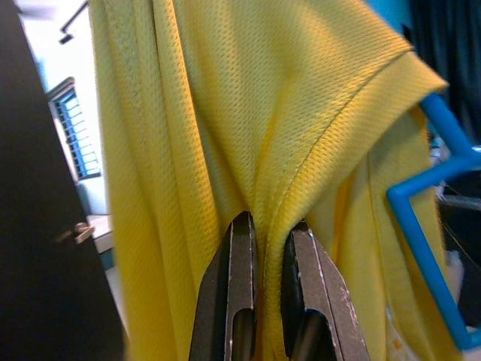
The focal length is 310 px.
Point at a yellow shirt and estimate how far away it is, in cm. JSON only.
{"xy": [226, 135], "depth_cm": 10.3}
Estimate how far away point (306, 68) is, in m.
0.095
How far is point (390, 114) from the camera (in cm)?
9.3
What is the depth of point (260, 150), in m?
0.100
